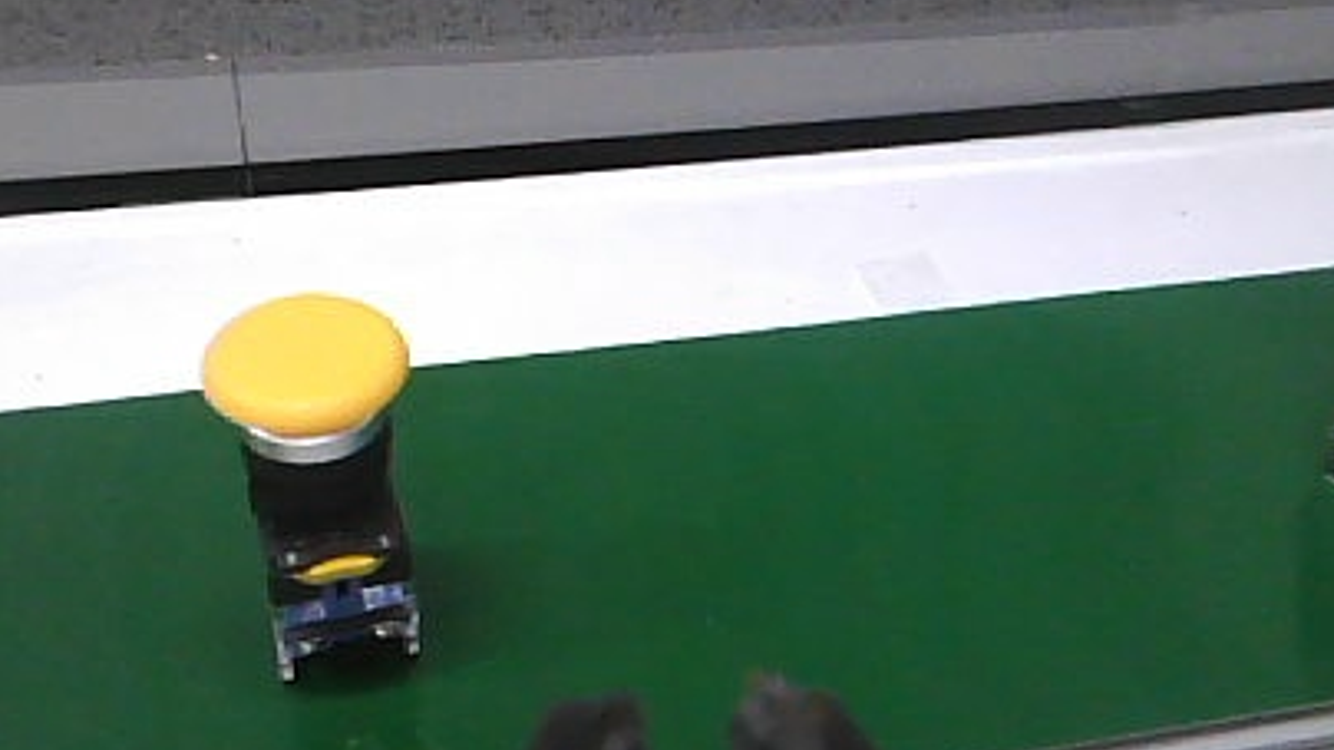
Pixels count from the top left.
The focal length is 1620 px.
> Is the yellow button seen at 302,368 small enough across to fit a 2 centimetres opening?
Nope
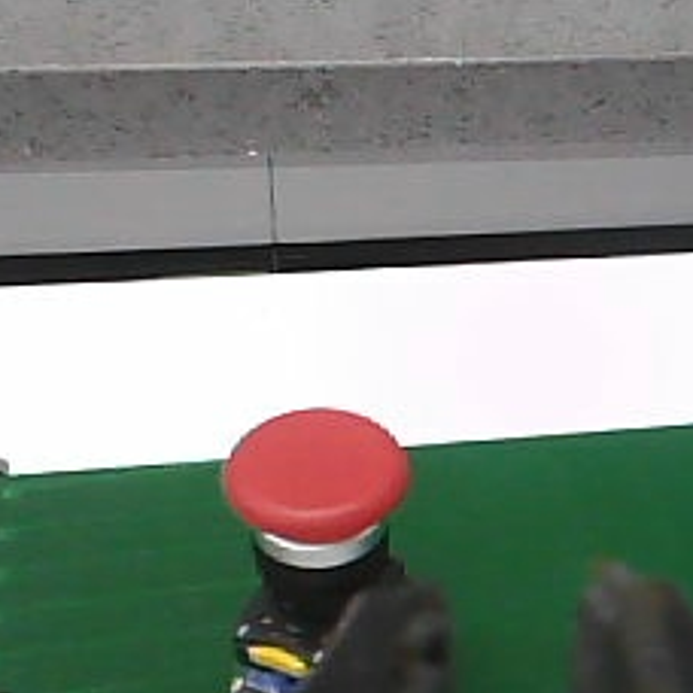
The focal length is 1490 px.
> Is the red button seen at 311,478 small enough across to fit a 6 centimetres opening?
Yep
